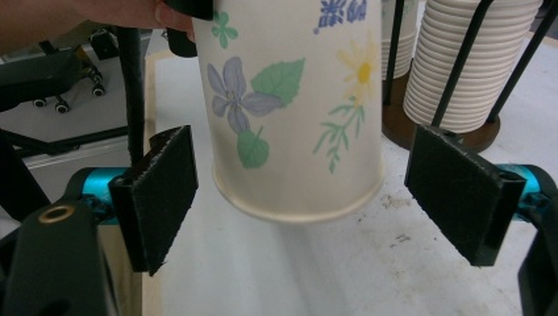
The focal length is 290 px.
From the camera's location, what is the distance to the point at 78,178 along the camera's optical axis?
0.08 meters

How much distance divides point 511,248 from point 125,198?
0.731 feet

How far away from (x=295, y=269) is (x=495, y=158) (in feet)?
0.63

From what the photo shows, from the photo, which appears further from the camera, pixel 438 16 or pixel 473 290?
pixel 438 16

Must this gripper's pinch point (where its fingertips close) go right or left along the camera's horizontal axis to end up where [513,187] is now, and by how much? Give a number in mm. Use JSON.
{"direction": "right", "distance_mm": 47}

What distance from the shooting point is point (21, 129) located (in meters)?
1.59

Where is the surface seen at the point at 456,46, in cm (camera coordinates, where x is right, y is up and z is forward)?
(12.8, 8.0, 20.5)

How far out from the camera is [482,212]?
2.87 inches

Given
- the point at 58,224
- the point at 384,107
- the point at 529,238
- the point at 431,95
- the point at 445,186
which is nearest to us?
the point at 58,224

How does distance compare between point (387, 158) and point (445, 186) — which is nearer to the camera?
point (445, 186)

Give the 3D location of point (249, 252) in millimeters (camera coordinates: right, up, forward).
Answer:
(-20, -65, 197)

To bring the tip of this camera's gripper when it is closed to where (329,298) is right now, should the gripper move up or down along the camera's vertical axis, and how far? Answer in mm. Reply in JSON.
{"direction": "down", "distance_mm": 77}

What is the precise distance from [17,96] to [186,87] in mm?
180

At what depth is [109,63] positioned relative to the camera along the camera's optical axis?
214.4 centimetres

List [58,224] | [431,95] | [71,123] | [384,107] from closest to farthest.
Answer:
[58,224] → [431,95] → [384,107] → [71,123]

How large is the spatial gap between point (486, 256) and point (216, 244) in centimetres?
16.7

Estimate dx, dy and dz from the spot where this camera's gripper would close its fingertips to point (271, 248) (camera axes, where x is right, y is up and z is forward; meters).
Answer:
(-0.014, -0.056, 0.086)

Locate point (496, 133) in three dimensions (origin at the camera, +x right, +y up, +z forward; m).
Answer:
(0.190, 0.021, 0.248)

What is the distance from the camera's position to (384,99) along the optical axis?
28.6 centimetres

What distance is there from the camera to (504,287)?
0.543 ft

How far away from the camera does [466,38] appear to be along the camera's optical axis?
187 mm

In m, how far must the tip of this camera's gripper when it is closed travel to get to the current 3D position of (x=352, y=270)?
0.10

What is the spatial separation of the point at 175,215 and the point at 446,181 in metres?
0.09

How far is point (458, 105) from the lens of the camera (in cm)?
23.2

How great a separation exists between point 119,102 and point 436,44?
6.091 feet

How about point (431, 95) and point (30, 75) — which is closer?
point (431, 95)

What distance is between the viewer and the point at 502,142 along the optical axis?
25.2 cm
